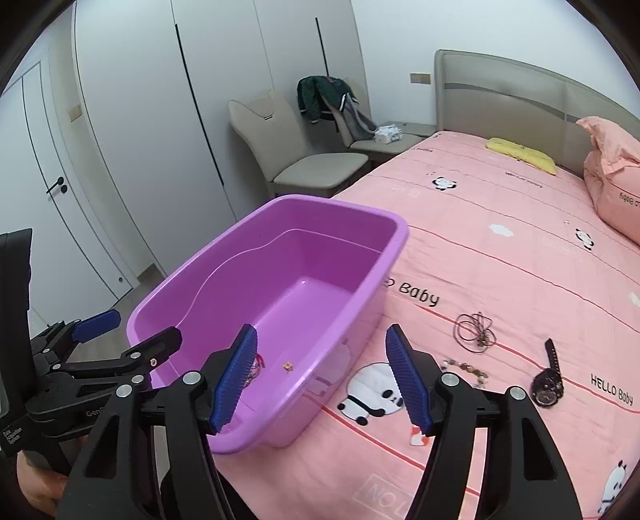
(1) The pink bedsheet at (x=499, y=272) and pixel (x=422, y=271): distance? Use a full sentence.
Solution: As the crow flies, the pink bedsheet at (x=499, y=272) to pixel (x=422, y=271) is 0.194 meters.
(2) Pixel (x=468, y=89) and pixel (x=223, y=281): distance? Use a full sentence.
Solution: As the crow flies, pixel (x=468, y=89) to pixel (x=223, y=281) is 1.743 meters.
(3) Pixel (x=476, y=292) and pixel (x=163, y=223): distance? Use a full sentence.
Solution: As the crow flies, pixel (x=476, y=292) to pixel (x=163, y=223) is 1.272 meters.
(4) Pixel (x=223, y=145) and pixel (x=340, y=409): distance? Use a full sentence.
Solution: As the crow flies, pixel (x=223, y=145) to pixel (x=340, y=409) is 1.268 meters.
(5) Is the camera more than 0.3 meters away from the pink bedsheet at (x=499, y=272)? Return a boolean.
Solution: True
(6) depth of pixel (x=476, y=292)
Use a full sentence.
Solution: The distance between the lens and pixel (x=476, y=292) is 0.422 meters.
